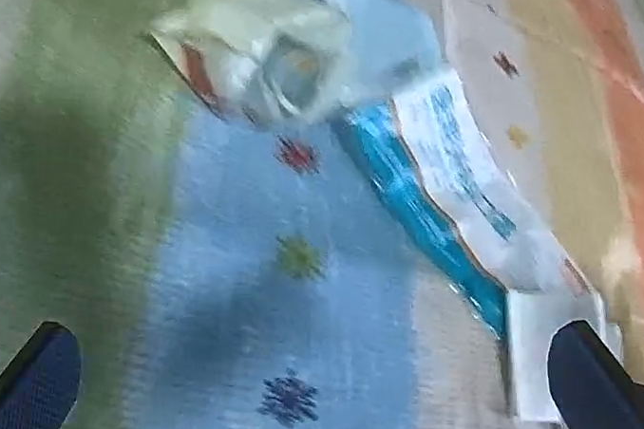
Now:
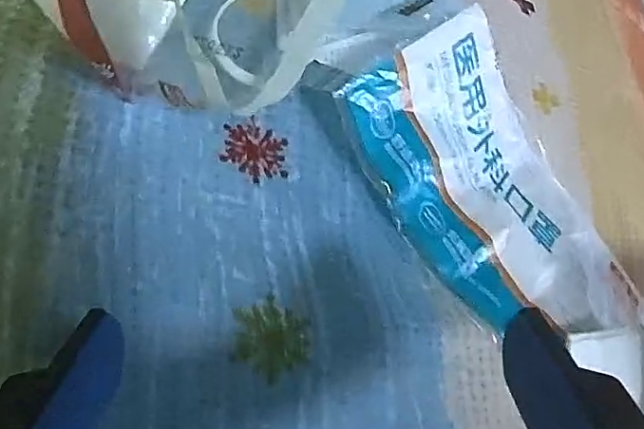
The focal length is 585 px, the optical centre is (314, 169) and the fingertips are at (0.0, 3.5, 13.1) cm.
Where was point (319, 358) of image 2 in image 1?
[329, 276]
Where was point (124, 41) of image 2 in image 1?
[223, 83]
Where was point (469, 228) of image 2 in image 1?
[439, 214]
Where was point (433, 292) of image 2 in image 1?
[411, 251]
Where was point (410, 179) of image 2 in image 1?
[397, 177]
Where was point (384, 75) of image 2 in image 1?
[381, 111]
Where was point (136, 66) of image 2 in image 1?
[229, 98]
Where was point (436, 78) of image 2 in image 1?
[419, 115]
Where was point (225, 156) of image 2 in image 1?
[280, 157]
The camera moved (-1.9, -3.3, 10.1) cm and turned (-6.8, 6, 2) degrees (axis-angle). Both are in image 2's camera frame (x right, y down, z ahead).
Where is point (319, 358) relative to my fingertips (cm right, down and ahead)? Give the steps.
In image 1: (329, 276)
Lens distortion: small
Without the rotation = (329, 276) rotated by (6.8, -6, -2) degrees = (270, 206)
Shift in y = 206 - 358 = -152 px
Pixels from centre = 206 - 169 = 37 px
Depth = (focal length * move down - pixels from centre * move ahead) / shift = (585 * (-3.3) - 37 * 10.1) / (-152) = (-1930.5 - 373.7) / (-152) = -2304.2 / (-152) = 15.2 cm
Right of the camera ~ 0.1 cm
Down from the camera ~ 5.1 cm
From the fingertips = (right, down, depth) - fingertips = (0.1, 5.1, 15.2) - (0.0, 3.5, 13.1) = (0.1, 1.6, 2.1) cm
Would closing now pinch that exact spot? no
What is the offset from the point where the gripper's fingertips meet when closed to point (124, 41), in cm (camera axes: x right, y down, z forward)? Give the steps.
In image 1: (223, 83)
Lens distortion: too large to triangulate
Depth ~ 13.7 cm
Right of the camera ~ -4.7 cm
Down from the camera ~ -3.2 cm
From the fingertips = (right, down, depth) - fingertips = (-4.7, -3.2, 13.7) - (0.0, 3.5, 13.1) = (-4.7, -6.7, 0.6) cm
Would closing now pinch that exact spot? no
